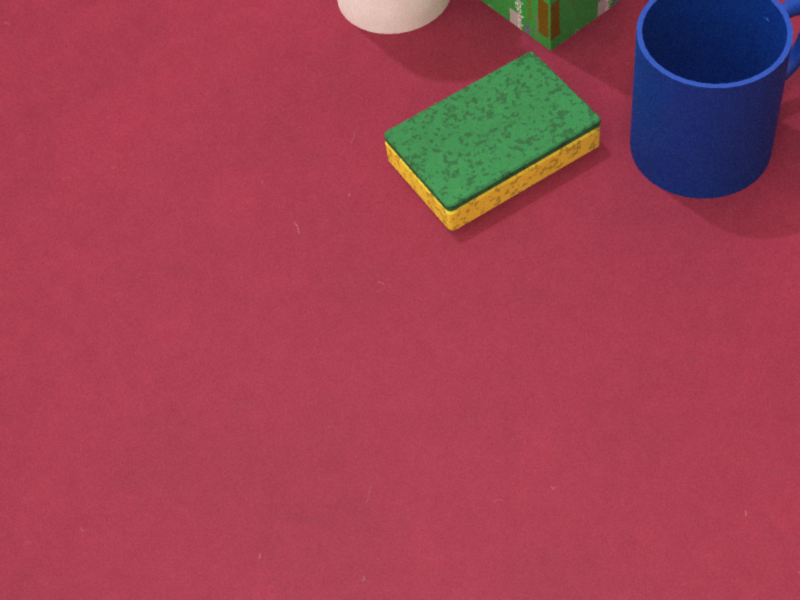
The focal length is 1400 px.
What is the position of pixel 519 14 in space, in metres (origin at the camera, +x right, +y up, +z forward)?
(0.075, 0.179, 0.881)

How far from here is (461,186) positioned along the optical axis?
0.79 metres

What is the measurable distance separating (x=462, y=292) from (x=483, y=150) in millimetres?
86

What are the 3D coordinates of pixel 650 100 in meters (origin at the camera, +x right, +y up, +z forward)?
(0.136, 0.108, 0.762)

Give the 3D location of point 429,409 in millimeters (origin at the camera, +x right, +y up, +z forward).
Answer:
(16, -58, 743)

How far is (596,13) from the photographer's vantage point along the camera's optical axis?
2.908 ft

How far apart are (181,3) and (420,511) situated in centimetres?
41.1

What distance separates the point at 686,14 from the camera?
0.79 m

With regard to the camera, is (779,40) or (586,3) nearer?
(779,40)

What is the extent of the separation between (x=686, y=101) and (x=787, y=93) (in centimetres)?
13.0

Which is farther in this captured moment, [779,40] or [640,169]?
[640,169]

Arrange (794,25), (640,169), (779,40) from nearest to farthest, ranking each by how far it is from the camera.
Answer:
(779,40)
(640,169)
(794,25)

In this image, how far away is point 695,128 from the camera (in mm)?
755

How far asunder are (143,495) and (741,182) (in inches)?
14.75

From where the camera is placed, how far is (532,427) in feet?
2.40

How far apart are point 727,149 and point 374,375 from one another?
229 mm

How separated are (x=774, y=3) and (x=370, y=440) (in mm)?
320

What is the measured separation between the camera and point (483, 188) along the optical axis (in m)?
0.79

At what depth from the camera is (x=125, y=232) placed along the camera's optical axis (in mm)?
830

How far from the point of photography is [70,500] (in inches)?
28.86

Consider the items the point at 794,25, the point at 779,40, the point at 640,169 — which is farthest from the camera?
the point at 794,25

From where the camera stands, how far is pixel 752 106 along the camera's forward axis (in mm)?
743
